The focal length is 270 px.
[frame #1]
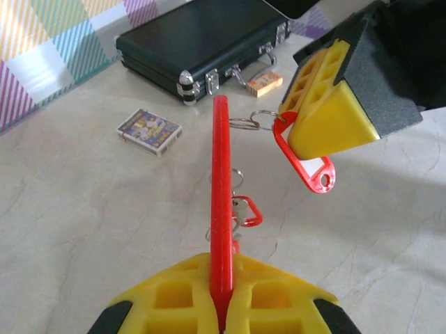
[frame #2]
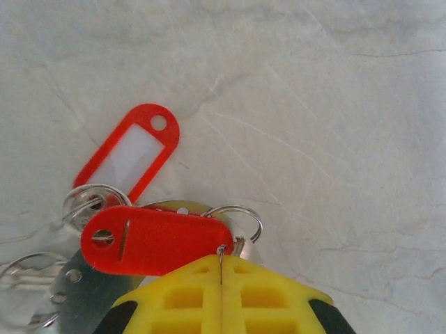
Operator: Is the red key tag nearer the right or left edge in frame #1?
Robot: right
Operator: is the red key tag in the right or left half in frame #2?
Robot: left
